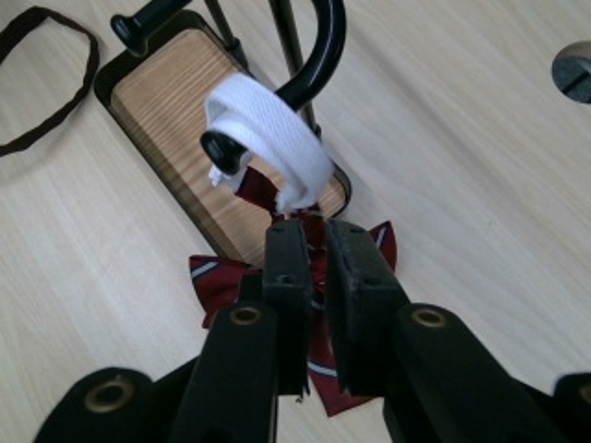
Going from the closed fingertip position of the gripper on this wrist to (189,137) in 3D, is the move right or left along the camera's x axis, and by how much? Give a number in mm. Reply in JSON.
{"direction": "left", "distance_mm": 83}

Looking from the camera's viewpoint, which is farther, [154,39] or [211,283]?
[154,39]

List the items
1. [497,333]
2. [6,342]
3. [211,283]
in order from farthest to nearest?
[6,342] > [497,333] > [211,283]

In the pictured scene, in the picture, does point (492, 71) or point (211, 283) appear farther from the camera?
point (492, 71)

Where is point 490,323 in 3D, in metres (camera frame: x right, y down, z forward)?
(0.128, 0.068, 0.272)

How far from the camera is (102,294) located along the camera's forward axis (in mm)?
293

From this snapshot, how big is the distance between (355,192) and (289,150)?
198 mm

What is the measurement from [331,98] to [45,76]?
24.5 centimetres

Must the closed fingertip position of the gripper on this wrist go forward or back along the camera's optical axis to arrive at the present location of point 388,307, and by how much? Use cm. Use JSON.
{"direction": "back", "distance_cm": 4.1}

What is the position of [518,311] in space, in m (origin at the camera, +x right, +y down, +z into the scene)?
(0.146, 0.059, 0.272)

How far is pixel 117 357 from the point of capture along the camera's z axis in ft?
0.930

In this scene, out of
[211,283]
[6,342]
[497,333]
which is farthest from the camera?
[6,342]

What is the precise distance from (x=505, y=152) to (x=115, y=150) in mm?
293

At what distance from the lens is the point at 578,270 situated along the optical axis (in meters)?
0.274

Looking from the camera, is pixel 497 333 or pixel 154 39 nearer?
pixel 497 333

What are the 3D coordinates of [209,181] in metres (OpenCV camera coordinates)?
(-0.064, -0.029, 0.294)

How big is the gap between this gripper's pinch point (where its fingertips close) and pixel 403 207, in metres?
0.193

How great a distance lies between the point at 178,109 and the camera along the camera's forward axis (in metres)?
0.306

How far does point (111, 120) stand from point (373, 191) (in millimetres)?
216

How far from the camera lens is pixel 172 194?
301 mm

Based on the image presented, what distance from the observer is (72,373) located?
28.4cm

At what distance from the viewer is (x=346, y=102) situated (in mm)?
308

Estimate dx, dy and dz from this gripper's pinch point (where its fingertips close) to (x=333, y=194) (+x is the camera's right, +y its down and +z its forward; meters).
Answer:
(0.024, -0.025, 0.171)

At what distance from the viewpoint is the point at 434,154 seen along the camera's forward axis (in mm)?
296

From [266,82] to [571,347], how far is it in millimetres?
280

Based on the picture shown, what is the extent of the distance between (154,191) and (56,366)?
148mm

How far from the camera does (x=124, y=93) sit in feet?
1.024
